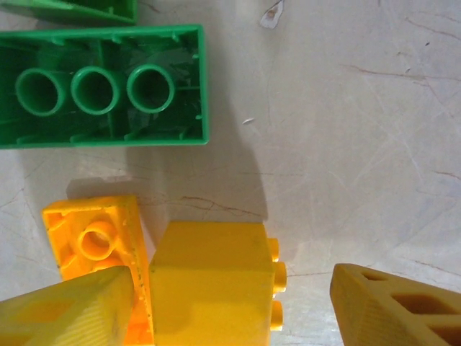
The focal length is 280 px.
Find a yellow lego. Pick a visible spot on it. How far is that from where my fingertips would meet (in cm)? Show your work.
Where the fingertips would meet: pixel (231, 280), depth: about 9.3 cm
Yellow lego: pixel (217, 277), depth: about 8.5 cm
Forward = object depth - fingertip depth = 8.5 - 9.3 = -0.8 cm
Right of the fingertips: about -0.4 cm
Down from the fingertips: about -0.4 cm
Distance = sqrt(forward^2 + right^2 + down^2) = sqrt((-0.8)^2 + (-0.4)^2 + (-0.4)^2) = 1.0 cm
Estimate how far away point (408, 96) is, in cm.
9.9
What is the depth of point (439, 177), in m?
0.11
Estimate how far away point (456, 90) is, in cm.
9.8
